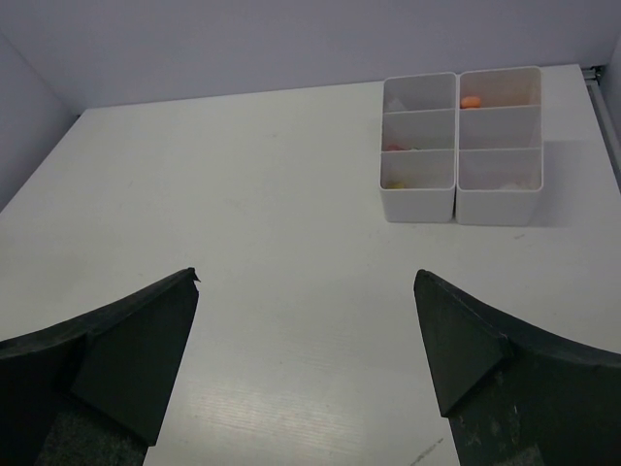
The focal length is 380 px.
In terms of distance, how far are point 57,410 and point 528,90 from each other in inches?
22.10

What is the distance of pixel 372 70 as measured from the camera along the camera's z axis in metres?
0.732

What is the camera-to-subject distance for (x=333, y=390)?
425mm

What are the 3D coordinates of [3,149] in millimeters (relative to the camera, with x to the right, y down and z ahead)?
(-704, -179, 839)

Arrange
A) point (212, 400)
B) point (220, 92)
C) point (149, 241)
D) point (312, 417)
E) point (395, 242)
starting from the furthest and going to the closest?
point (220, 92) → point (149, 241) → point (395, 242) → point (212, 400) → point (312, 417)

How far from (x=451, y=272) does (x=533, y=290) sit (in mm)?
92

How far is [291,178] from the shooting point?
0.640 m

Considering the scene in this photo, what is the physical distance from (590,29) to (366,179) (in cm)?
43.0

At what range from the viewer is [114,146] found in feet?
2.702

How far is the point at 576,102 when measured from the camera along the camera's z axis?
59.2 centimetres

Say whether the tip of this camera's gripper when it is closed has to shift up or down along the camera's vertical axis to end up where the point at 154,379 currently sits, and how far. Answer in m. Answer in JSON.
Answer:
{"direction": "down", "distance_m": 0.025}

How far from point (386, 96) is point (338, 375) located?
14.35 inches

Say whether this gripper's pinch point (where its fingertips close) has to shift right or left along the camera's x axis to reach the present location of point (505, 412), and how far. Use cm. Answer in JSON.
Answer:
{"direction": "right", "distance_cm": 4.4}

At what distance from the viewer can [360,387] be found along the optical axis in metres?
0.420

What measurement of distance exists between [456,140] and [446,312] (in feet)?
1.326

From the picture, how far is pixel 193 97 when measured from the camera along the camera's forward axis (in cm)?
87.2

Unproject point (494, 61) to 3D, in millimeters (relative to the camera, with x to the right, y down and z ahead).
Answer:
(312, -300, 672)

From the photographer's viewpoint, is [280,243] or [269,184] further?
[269,184]

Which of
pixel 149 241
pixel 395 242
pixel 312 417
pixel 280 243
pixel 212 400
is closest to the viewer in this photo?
pixel 312 417

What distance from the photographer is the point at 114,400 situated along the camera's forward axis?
0.091 metres

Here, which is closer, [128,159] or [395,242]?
[395,242]

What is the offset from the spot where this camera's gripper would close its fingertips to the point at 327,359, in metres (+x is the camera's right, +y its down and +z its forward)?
(0.016, 0.133, 0.297)

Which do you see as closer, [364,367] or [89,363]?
[89,363]

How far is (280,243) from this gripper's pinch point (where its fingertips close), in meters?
0.417

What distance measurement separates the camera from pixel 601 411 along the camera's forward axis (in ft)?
0.173

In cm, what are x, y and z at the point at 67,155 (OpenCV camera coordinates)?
(-56.6, -16.7, 84.7)

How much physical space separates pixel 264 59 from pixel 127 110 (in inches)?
15.03
